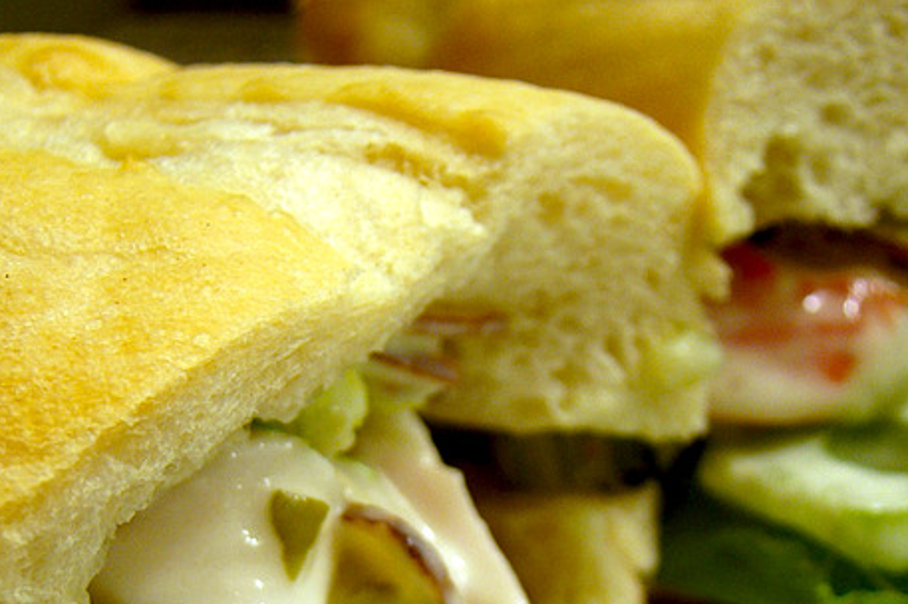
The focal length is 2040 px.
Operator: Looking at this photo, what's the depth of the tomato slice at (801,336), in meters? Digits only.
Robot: 0.230
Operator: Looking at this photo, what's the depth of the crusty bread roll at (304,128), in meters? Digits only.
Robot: 0.190
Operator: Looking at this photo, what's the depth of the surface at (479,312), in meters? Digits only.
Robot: 0.207
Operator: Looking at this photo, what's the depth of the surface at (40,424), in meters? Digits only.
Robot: 0.151
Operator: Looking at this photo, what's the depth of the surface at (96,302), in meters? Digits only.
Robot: 0.159
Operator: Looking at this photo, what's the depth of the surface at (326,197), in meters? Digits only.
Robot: 0.179
